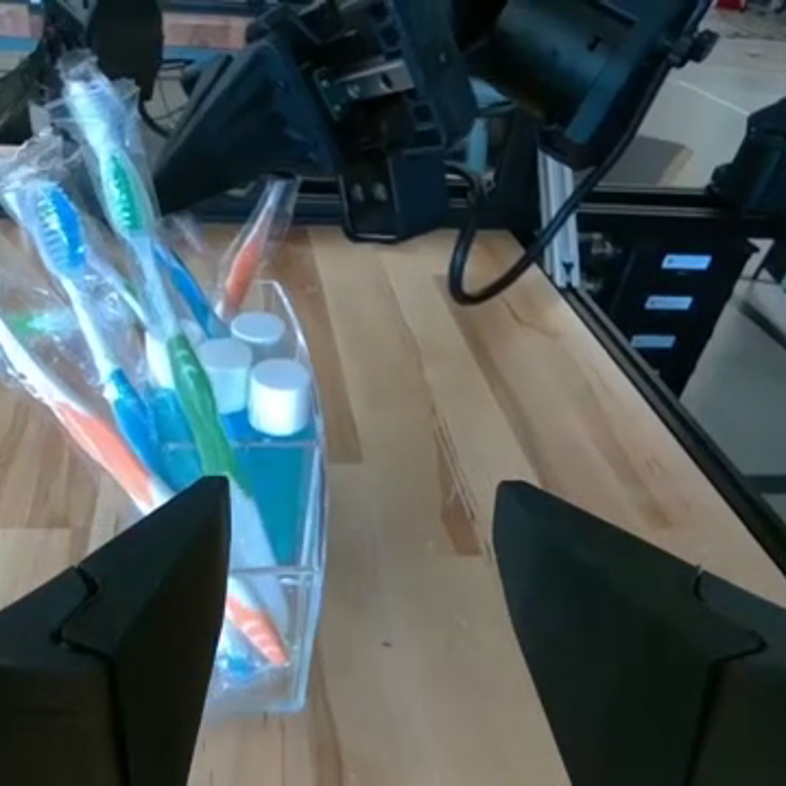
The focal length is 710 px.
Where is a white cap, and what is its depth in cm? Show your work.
Position in the image: (280, 413)
Endpoints: (249, 397), (311, 397)
Span in the image = 311 - 249 = 62 px
Real span ≈ 2.1 cm
Distance = focal length · real span / span in the image = 710 · 2.1 / 62 = 24.0 cm
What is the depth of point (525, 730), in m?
0.256
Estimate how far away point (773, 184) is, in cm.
62.3
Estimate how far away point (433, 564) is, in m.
0.317
